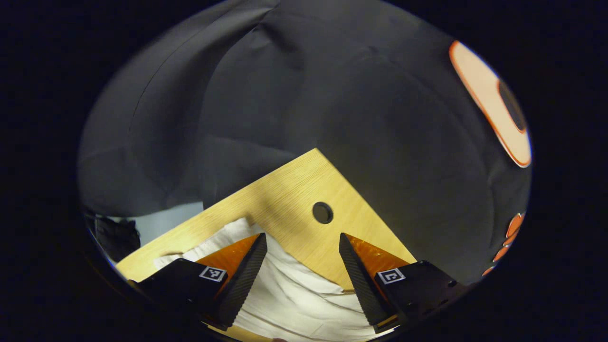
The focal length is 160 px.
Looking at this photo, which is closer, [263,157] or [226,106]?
[226,106]

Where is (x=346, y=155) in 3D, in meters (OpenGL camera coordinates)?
(0.102, 0.054, -0.362)

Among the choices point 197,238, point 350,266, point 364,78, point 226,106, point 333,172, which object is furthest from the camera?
point 333,172

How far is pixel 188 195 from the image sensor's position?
1.808 ft

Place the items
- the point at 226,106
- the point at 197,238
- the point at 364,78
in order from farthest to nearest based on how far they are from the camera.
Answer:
1. the point at 226,106
2. the point at 364,78
3. the point at 197,238

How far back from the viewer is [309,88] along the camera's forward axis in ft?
0.887

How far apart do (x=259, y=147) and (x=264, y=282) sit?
1.268 ft

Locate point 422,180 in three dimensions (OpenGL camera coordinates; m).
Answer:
(0.255, -0.014, -0.257)

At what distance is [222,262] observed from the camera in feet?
0.266

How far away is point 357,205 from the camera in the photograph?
0.391m

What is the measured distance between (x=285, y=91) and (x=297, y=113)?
6.7 centimetres

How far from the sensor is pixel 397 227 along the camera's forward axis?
37.1cm

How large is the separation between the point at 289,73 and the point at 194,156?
1.317ft

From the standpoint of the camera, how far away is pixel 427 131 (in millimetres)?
203

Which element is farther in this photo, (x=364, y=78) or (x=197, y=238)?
(x=364, y=78)

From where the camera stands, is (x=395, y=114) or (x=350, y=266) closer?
(x=350, y=266)

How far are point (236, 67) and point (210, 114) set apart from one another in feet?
0.509

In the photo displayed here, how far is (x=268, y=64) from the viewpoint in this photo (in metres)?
0.229

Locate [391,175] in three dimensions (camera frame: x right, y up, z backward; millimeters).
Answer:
(199, -3, -311)

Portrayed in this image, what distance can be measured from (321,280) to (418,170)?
1.050 ft

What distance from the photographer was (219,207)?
23.0 centimetres

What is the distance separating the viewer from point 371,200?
0.391m

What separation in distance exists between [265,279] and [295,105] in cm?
40.7
